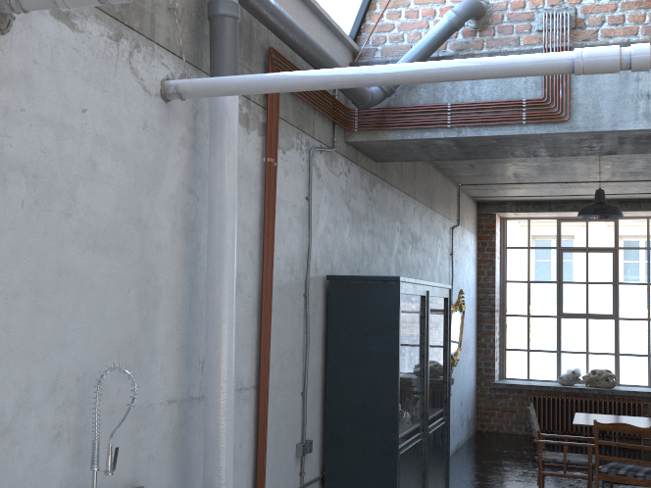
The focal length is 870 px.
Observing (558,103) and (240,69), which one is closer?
(240,69)

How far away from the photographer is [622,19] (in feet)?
22.2

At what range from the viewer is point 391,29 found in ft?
23.9

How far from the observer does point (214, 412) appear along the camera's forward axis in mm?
4223

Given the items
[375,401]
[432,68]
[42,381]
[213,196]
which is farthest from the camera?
[375,401]

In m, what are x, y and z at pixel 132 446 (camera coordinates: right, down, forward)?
(-0.87, 0.92, 3.91)

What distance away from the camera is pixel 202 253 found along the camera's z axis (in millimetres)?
4613

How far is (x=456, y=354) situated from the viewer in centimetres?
1253

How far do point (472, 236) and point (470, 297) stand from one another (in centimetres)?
101

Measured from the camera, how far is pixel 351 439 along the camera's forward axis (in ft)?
21.3

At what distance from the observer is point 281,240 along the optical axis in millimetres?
5794

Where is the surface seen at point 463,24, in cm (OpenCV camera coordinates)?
(107, -171, 685)

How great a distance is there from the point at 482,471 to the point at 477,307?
4.29 metres

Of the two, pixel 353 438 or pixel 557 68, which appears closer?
pixel 557 68

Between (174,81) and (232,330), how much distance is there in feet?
4.11

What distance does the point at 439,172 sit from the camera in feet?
38.0

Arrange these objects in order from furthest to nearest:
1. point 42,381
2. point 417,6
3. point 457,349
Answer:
point 457,349 → point 417,6 → point 42,381

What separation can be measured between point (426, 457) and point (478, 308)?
7.85m

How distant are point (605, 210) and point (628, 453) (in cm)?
504

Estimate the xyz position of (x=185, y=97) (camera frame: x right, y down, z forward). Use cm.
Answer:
(-68, -71, 417)

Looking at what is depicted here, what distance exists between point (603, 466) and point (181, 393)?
235 inches

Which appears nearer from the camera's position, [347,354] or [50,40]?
[50,40]

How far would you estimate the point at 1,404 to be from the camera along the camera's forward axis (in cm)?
302
